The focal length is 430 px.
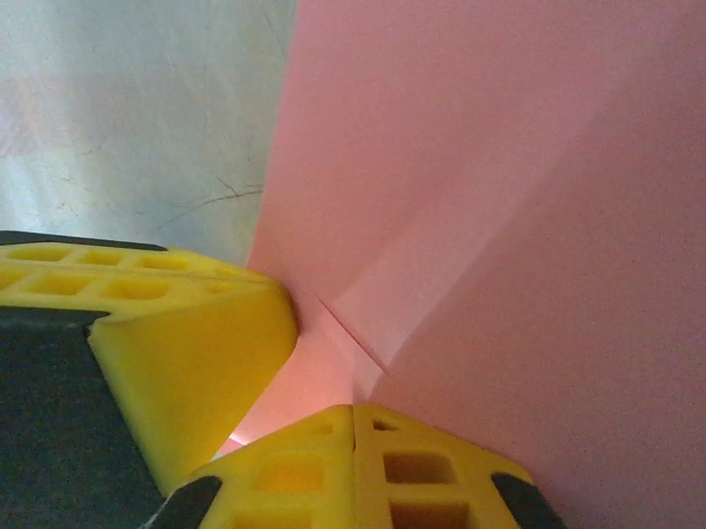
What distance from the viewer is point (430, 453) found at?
7.0cm

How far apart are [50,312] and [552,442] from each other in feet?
0.248

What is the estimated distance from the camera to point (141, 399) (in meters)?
0.067

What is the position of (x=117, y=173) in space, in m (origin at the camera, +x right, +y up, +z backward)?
(-0.078, 0.031, -0.146)

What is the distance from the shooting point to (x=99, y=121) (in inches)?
5.49

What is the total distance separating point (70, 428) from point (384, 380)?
52 mm

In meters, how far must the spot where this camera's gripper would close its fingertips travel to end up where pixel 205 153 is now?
0.070

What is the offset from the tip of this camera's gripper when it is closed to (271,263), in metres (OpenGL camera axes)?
(-0.018, 0.036, -0.003)

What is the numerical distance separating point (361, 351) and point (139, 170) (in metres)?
0.092

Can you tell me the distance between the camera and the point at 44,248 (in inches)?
3.59

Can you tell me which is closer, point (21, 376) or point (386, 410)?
point (21, 376)

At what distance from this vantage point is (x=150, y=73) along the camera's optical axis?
0.339 feet

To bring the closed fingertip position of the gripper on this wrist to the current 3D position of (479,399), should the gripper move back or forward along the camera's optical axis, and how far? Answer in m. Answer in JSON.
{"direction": "back", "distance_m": 0.026}

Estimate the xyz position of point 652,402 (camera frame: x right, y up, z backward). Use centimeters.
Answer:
(3.5, -1.6, -4.9)

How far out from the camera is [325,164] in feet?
0.237

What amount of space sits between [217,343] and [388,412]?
0.035 m

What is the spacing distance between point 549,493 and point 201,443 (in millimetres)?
57

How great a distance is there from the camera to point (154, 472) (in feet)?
0.232

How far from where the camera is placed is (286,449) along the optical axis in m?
0.072

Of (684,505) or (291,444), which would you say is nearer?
(684,505)

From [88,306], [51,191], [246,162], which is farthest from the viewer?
[51,191]

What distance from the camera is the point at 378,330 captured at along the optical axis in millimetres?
78

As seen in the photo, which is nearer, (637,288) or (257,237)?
(637,288)

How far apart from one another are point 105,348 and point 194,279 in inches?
0.98

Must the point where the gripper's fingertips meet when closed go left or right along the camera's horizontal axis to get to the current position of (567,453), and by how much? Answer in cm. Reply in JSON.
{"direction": "right", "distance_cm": 2.9}

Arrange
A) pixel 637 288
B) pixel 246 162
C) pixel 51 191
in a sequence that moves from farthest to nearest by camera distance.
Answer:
1. pixel 51 191
2. pixel 246 162
3. pixel 637 288

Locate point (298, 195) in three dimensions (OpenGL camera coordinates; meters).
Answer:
(-0.009, 0.013, -0.080)
